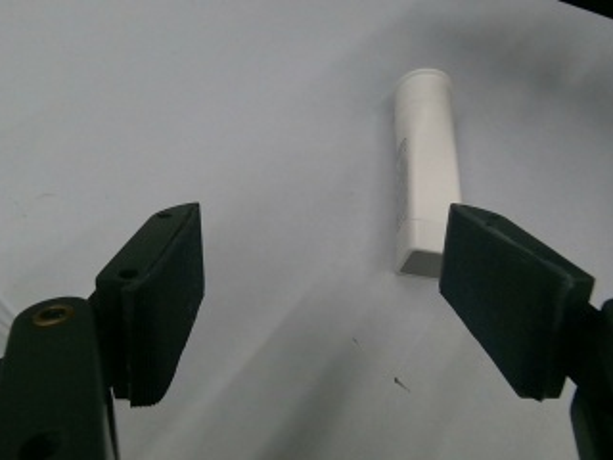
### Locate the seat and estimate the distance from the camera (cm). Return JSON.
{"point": null, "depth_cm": null}

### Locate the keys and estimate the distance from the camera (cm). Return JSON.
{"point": null, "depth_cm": null}

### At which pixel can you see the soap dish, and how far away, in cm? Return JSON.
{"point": null, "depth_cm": null}

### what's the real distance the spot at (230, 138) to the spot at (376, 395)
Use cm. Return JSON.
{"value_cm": 12.0}

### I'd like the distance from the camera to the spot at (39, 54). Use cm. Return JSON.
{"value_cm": 20.2}

